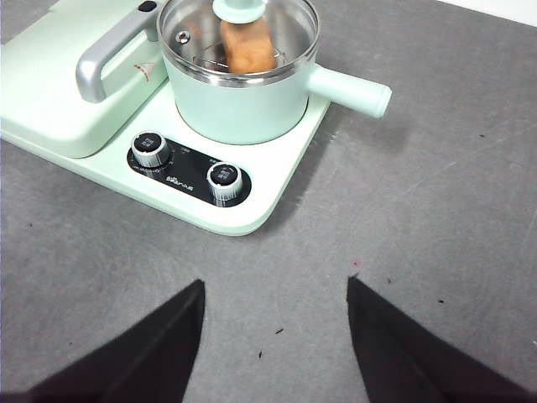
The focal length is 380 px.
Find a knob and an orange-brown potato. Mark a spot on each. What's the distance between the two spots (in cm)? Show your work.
Knob: at (149, 147), depth ≈ 37.0 cm
Orange-brown potato: at (248, 46), depth ≈ 36.4 cm
Offset across the image ≈ 13.6 cm
Depth offset = 37.0 - 36.4 = 0.6 cm
Straight-line distance = √(offset across the image² + depth offset²) = √(13.6² + 0.6²) = 13.6 cm
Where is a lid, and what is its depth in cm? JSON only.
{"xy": [45, 112], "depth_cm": 37.1}
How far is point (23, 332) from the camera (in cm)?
34.7
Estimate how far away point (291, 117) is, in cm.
39.8
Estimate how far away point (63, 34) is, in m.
0.436
